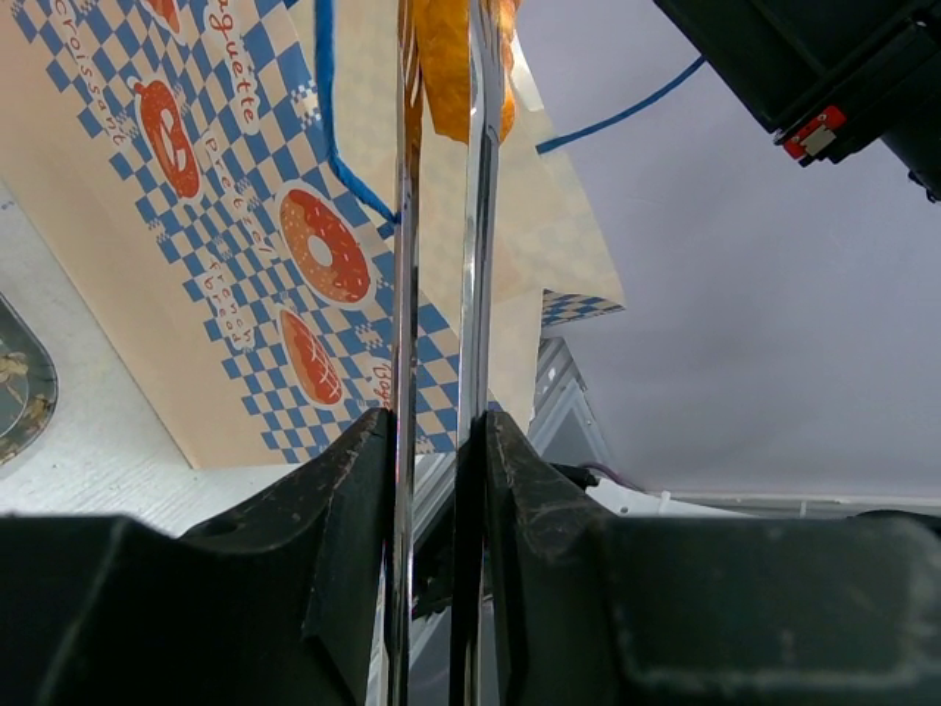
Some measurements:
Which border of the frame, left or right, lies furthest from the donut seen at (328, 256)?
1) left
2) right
2

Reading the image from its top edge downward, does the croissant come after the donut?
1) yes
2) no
2

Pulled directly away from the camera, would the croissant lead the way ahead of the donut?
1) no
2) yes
1

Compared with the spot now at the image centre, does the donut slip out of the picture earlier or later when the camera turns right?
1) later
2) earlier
2

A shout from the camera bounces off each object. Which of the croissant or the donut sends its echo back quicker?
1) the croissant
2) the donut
1

